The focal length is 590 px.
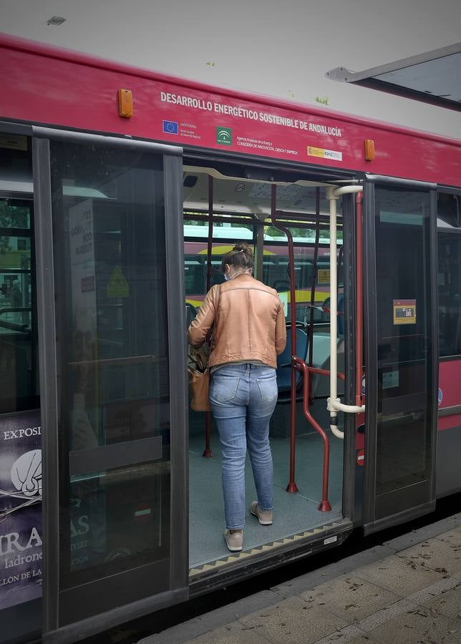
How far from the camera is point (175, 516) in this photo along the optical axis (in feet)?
9.40

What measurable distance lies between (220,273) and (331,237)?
2.08 metres

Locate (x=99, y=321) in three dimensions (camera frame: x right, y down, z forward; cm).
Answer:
(-59, 0, 265)

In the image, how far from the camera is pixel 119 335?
2.72 m

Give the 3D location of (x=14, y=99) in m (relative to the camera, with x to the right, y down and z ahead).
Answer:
(-0.86, -0.89, 2.35)

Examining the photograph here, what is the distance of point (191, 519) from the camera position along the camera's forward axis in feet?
12.7

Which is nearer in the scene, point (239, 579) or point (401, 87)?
point (239, 579)

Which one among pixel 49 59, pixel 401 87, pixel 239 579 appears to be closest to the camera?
pixel 49 59

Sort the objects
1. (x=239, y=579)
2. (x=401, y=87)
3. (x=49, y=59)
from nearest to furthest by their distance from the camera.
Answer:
(x=49, y=59) < (x=239, y=579) < (x=401, y=87)

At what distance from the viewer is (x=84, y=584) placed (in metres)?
2.62

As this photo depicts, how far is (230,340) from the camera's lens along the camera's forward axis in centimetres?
350

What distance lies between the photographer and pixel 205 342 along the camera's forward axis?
3.79m

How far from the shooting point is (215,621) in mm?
3086

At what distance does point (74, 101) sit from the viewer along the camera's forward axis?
8.29 ft

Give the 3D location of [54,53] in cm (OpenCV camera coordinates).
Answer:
(-74, -113, 246)

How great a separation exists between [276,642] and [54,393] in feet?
5.31

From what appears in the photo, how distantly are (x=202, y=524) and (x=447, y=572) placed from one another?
5.02ft

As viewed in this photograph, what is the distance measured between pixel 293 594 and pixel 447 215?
2759 mm

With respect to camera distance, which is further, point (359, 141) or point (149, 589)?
point (359, 141)

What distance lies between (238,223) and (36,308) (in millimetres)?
3480

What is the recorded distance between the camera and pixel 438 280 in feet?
13.6

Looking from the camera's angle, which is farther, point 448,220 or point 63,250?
point 448,220

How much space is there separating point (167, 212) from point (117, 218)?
0.82 ft
